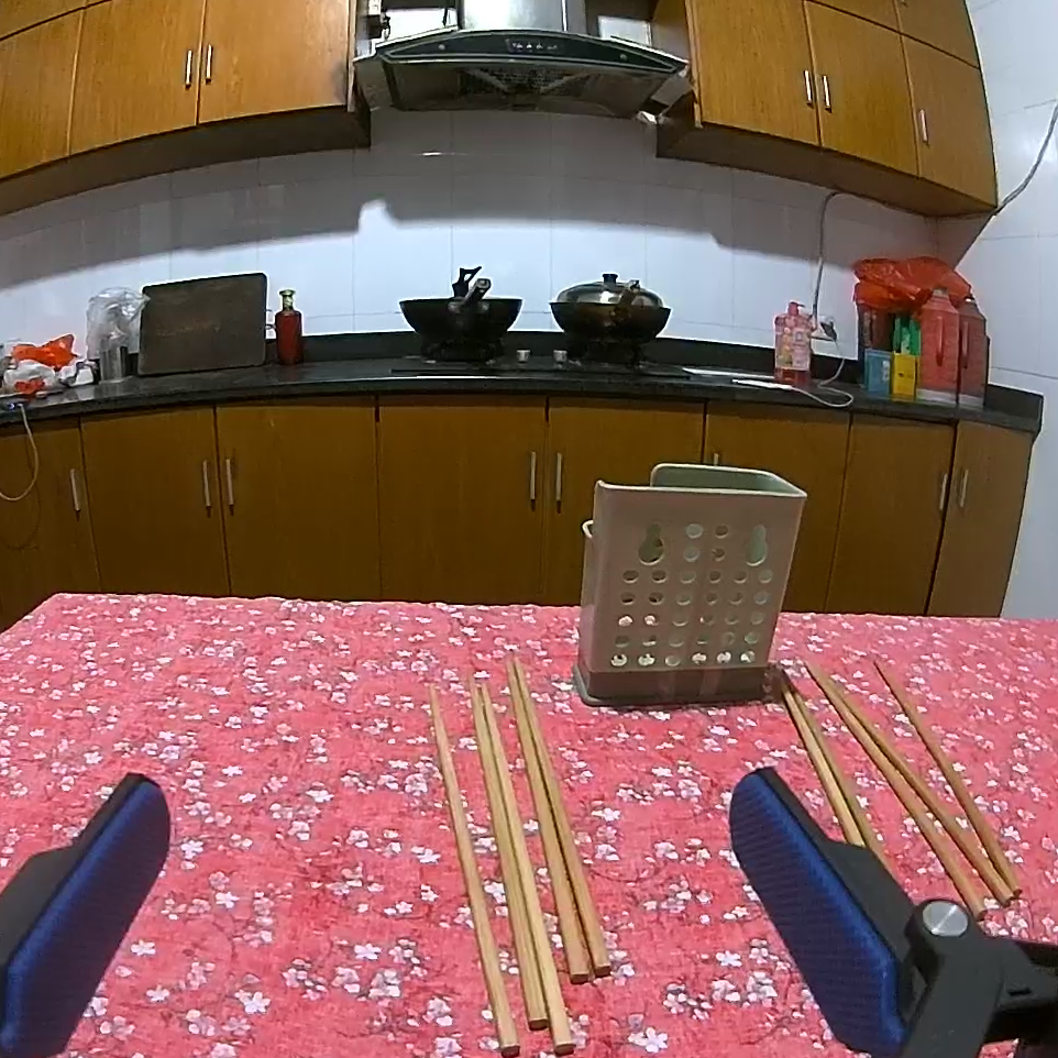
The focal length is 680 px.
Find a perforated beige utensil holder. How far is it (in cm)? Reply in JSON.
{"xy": [689, 591], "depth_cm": 39.7}
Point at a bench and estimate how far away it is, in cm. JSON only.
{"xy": [238, 756], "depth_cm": 36.6}
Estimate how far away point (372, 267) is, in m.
1.875
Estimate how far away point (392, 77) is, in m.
1.423
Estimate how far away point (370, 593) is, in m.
1.643
